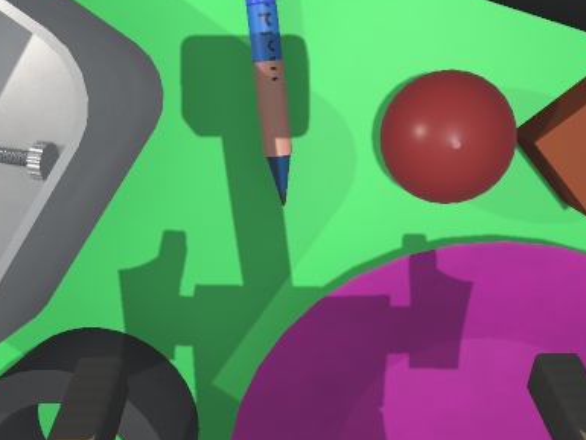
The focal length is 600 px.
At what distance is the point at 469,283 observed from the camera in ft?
0.918

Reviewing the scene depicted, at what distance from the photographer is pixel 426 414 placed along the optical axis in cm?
31.1

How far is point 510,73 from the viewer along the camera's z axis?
0.271 metres

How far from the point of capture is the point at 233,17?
0.915 feet

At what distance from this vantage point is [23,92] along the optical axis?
29.6 cm

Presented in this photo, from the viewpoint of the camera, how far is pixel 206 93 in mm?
289

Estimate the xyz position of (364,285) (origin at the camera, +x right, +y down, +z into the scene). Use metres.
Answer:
(0.033, 0.030, 0.279)

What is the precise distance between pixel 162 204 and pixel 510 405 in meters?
0.205

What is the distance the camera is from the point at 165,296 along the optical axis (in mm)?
316

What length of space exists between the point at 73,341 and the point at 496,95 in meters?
0.235

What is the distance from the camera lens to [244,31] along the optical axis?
280 millimetres

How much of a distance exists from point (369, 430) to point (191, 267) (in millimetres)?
127

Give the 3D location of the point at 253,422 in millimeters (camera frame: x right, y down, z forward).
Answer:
(-20, 102, 303)

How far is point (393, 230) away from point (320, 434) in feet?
0.379
